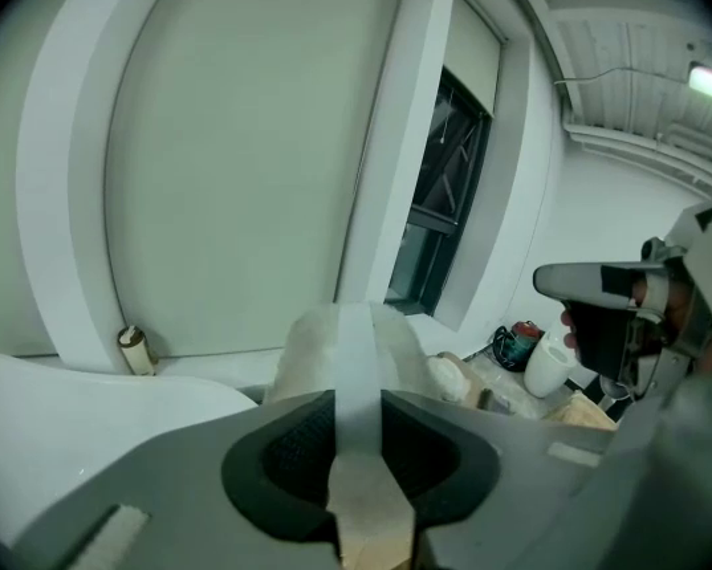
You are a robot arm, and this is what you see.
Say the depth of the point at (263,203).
About 21.7 inches
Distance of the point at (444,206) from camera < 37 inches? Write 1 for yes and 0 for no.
0
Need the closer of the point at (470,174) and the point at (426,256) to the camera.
The point at (470,174)
